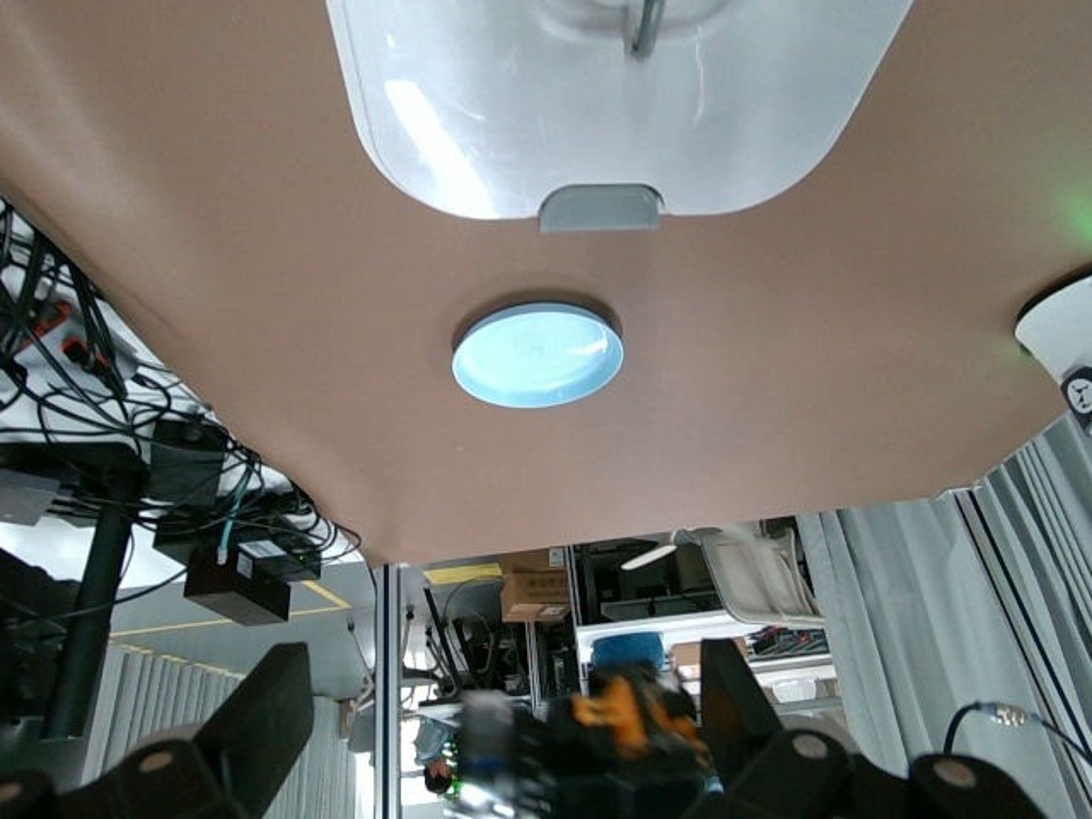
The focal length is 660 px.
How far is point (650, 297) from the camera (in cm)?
66.2
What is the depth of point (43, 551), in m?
1.02
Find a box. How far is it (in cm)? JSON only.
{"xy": [512, 120], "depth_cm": 29.6}
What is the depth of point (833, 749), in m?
0.10
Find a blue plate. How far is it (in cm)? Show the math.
Position in the image: (538, 355)
Edges: (454, 355), (623, 355)
Span in the image = 623 - 454 = 169 px
Real span ≈ 18.2 cm
Distance from the camera = focal length × real span / span in the image = 660 × 18.2 / 169 = 71.1 cm
